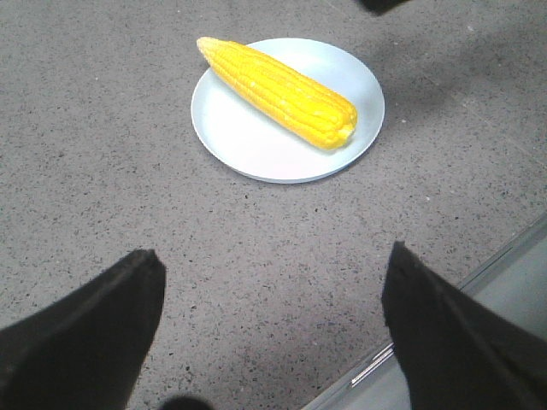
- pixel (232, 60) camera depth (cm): 39.2
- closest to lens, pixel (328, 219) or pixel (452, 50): pixel (328, 219)
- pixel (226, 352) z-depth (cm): 29.4
